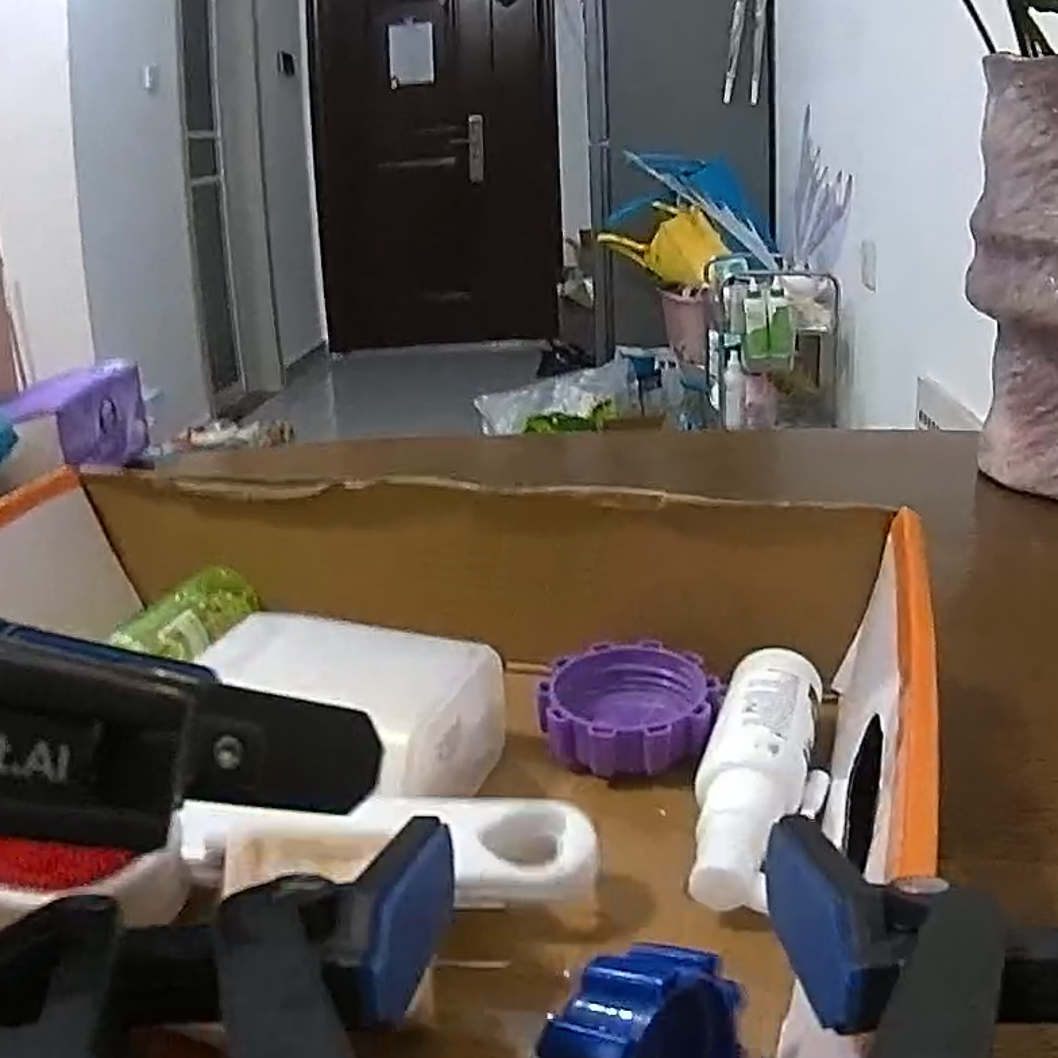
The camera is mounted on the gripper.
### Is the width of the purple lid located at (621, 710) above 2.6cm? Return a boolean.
True

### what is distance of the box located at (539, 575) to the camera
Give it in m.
0.33m, roughly.

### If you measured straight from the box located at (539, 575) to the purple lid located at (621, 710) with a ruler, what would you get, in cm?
roughly 6cm

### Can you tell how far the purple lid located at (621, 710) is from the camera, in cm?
It's roughly 29cm from the lens.

